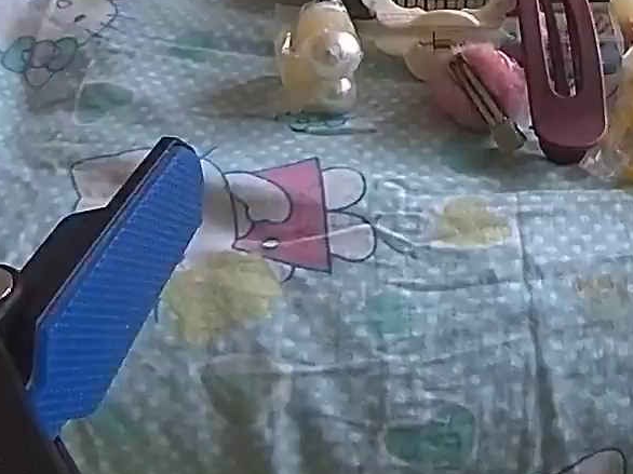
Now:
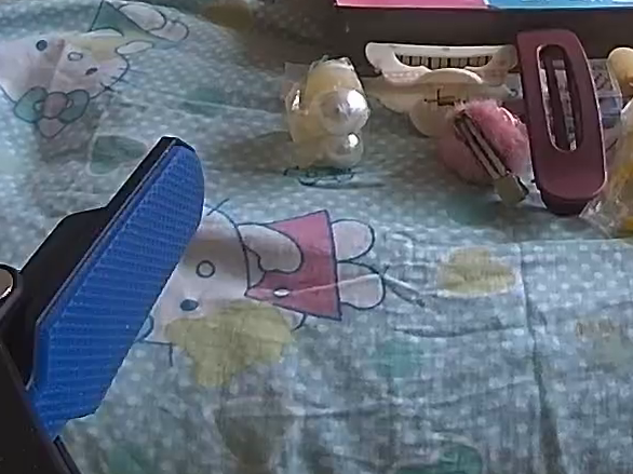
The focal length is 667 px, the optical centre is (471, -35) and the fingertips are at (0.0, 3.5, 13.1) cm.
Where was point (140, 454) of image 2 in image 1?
[125, 414]
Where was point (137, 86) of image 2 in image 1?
[126, 32]
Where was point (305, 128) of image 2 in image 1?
[296, 72]
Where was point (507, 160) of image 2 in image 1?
[504, 106]
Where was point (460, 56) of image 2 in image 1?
out of view
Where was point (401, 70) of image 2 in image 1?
[395, 12]
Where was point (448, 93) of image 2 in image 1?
[444, 35]
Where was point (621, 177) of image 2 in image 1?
[622, 125]
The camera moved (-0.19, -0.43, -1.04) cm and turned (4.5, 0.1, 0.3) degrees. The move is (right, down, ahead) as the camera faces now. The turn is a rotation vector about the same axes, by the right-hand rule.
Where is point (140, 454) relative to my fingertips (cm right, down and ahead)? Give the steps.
Same point in image 1: (125, 414)
Lens distortion: too large to triangulate
Depth ≈ 15.5 cm
Right of the camera ≈ -10.9 cm
Down from the camera ≈ 16.2 cm
Offset = (right, down, depth) - fingertips = (-10.9, 16.2, 15.5) - (0.0, 3.5, 13.1) = (-10.9, 12.7, 2.4) cm
Between the fingers? no
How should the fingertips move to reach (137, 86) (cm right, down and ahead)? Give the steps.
Same point in image 1: (126, 32)
Lens distortion: large, but it mostly cancels out here
With the camera's turn undone = (126, 32) rotated by (-4.5, -0.1, -0.3) degrees = (121, 87)
Parallax in x = 121 - 137 = -16 px
Pixels from centre = 121 - 471 = -350 px
Depth = (focal length · move right - pixels from centre · move ahead) / parallax = (667 · (-0.19) - (-350) · (-1.04)) / (-16) = (-126.73 - 364) / (-16) = -490.73 / (-16) = 30.7 cm
Right of the camera ≈ -17.1 cm
Down from the camera ≈ 6.2 cm
Offset = (right, down, depth) - fingertips = (-17.1, 6.2, 30.7) - (0.0, 3.5, 13.1) = (-17.1, 2.7, 17.6) cm
Between the fingers? no
